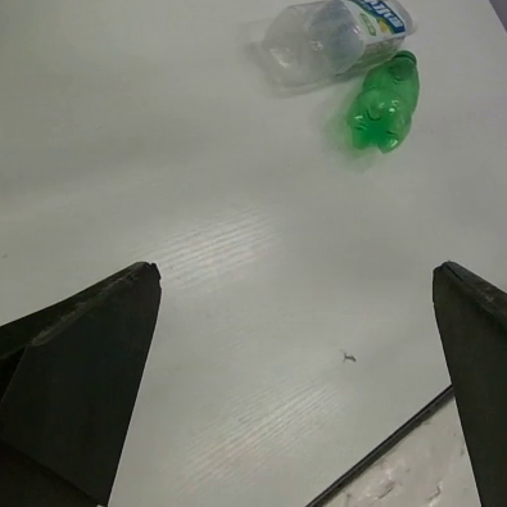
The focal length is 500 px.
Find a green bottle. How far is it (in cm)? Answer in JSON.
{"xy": [381, 113], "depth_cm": 46.5}
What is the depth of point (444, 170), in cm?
57.6
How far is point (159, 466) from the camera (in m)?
0.317
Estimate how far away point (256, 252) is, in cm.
40.9
